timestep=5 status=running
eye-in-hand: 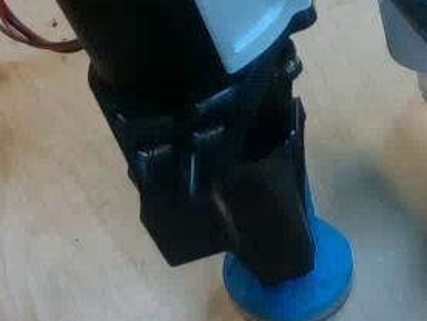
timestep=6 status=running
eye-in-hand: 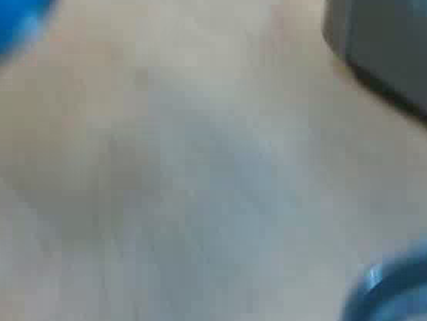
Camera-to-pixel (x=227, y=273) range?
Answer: ~327 millimetres
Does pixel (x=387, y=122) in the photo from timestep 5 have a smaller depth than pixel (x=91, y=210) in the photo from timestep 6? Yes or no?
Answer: No
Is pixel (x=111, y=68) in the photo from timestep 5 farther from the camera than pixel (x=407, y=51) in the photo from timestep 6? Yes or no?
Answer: No
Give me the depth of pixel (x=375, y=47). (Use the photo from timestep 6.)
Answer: ~347 millimetres
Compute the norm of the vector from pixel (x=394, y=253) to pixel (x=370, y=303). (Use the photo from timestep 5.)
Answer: ~27 millimetres
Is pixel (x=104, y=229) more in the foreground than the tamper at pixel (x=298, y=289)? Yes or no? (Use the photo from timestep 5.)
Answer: No
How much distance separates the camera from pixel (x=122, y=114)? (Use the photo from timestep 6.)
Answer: ~392 millimetres
